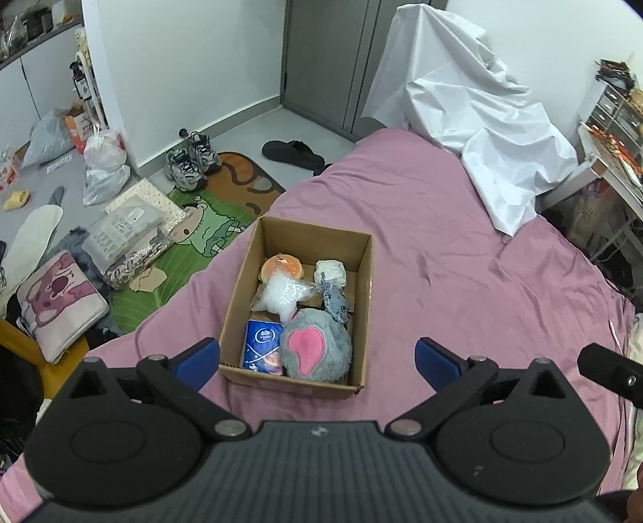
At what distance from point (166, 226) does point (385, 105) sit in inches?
33.51

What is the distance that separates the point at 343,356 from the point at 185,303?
236 millimetres

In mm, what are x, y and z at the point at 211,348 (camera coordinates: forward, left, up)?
(122, 46, -35)

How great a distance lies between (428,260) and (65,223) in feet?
4.595

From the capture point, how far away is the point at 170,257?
945mm

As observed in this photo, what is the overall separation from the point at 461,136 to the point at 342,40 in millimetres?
853

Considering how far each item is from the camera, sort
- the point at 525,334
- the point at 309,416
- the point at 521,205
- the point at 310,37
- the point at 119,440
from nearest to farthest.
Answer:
the point at 119,440
the point at 309,416
the point at 525,334
the point at 521,205
the point at 310,37

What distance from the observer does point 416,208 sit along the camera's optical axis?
0.547 meters

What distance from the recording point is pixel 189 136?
1.165 meters

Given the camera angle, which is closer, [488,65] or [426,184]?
[426,184]

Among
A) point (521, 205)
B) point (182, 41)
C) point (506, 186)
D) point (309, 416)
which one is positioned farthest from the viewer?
point (182, 41)

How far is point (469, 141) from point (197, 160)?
1038mm

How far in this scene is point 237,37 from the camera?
1030 millimetres

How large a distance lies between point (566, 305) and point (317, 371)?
529mm

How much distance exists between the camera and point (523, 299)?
18.04 inches

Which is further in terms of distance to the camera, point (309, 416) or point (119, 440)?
point (309, 416)

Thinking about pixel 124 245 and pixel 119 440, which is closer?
pixel 119 440

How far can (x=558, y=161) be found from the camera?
0.573m

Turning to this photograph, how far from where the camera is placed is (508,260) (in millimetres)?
496

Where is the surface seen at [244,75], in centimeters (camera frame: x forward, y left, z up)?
(122.6, 36.7, 95.6)

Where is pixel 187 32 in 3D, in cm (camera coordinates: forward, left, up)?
(83.5, 52.5, 94.8)

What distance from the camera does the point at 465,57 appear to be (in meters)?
0.615

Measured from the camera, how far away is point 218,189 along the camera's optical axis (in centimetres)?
114.4
